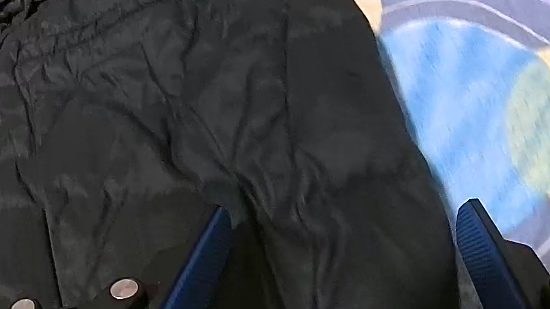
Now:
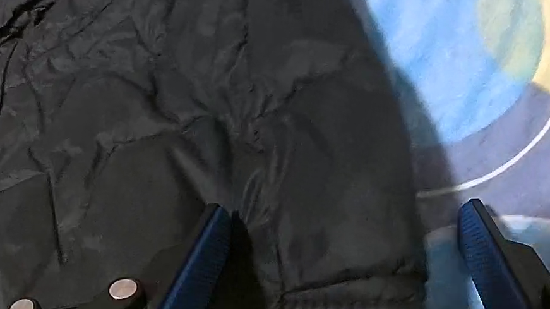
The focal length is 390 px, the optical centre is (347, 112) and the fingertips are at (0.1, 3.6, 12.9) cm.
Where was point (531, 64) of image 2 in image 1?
[548, 177]
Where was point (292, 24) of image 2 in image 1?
[347, 114]
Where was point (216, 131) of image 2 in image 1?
[242, 201]
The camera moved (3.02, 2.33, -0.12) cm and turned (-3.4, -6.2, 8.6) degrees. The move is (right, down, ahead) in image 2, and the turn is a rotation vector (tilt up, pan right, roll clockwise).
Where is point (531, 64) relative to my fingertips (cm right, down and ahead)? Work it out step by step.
Same point in image 1: (548, 177)
Lens distortion: too large to triangulate
Depth ≈ 13.8 cm
Right of the camera ≈ 7.1 cm
Down from the camera ≈ -1.8 cm
Offset = (right, down, depth) − fingertips = (7.1, -1.8, 13.8) − (0.1, 3.6, 12.9) = (7.0, -5.4, 0.9) cm
Would closing now pinch that exact spot? no
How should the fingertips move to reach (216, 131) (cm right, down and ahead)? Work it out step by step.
Same point in image 1: (242, 201)
Lens distortion: small
Corrected for the turn = (242, 201) rotated by (3.4, 6.2, -8.6) degrees = (299, 186)
Shift in x = 299 − 216 = 83 px
Pixels from centre = 299 − 347 = -48 px
Depth = (focal length × move right − pixels from centre × move ahead) ÷ shift = (390 × 3.02 − (-48) × (-0.12)) ÷ 83 = (1177.8 − 5.76) ÷ 83 = 1172.04 ÷ 83 = 14.1 cm
Right of the camera ≈ -4.9 cm
Down from the camera ≈ 0.7 cm
Offset = (right, down, depth) − fingertips = (-4.9, 0.7, 14.1) − (0.1, 3.6, 12.9) = (-5.0, -2.9, 1.2) cm
Would closing now pinch that exact spot? no
